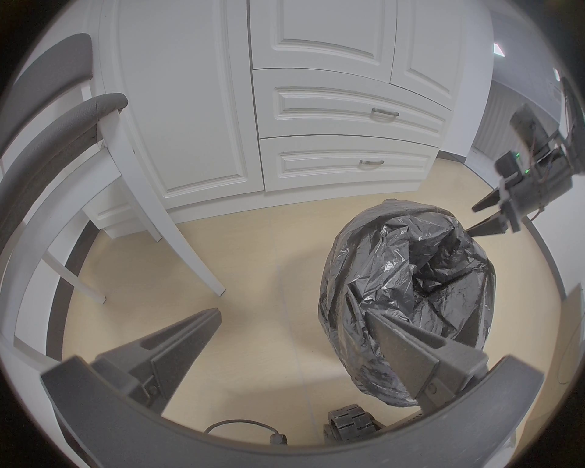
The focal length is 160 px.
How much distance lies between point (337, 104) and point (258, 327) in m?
0.62

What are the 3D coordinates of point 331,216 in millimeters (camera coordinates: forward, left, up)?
(575, -143, 66)

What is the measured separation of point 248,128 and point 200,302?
0.48 meters

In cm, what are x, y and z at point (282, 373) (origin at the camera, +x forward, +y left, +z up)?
(26.6, 2.2, -29.3)

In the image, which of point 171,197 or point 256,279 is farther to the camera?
point 171,197

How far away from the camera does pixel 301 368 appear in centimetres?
27.2

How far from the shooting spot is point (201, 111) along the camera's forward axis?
0.985 ft

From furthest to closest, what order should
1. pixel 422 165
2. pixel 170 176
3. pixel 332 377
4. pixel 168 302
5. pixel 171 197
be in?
1. pixel 422 165
2. pixel 171 197
3. pixel 170 176
4. pixel 168 302
5. pixel 332 377

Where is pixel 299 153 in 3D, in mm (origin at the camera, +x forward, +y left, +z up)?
(455, -21, 252)

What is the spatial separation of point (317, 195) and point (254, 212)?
0.828 ft

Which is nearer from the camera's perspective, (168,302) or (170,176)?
(168,302)

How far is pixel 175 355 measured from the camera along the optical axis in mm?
46

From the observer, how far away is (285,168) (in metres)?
0.49

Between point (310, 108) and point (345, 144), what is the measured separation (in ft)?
0.56

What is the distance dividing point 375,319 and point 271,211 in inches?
21.52

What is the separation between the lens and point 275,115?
356 mm

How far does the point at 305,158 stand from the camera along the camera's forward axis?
474 mm

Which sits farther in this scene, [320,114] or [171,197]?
[171,197]

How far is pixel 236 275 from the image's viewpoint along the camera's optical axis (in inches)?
16.63

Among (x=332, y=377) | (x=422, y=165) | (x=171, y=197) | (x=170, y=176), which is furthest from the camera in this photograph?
(x=422, y=165)

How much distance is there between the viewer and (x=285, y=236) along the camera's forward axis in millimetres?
515

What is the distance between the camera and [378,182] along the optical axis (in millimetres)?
616

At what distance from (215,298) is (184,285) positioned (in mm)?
112
